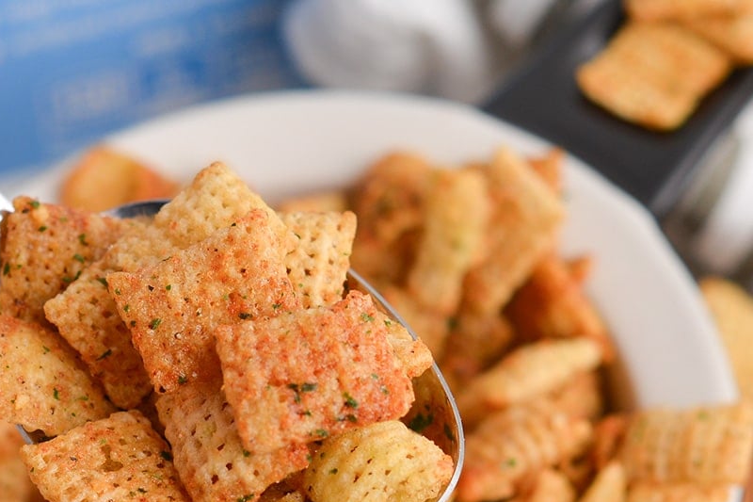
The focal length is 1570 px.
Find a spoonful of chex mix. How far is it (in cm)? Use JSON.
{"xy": [213, 376], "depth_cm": 18.2}
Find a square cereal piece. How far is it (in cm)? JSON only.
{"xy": [312, 373], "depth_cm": 17.1}
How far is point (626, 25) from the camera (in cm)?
27.1
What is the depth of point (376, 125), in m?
0.266
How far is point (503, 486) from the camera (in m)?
0.226
